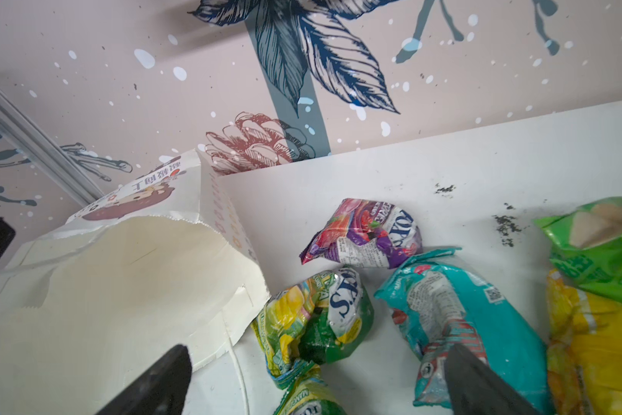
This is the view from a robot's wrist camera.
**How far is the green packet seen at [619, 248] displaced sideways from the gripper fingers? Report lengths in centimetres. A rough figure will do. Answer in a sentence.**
I need to move sideways to line up with the green packet seen at [619, 248], and the move is 20 cm to the right.

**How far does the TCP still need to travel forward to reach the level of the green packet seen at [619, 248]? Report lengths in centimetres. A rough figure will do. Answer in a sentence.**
Along the gripper's pointing direction, the green packet seen at [619, 248] lies ahead of the fingertips by 8 cm.

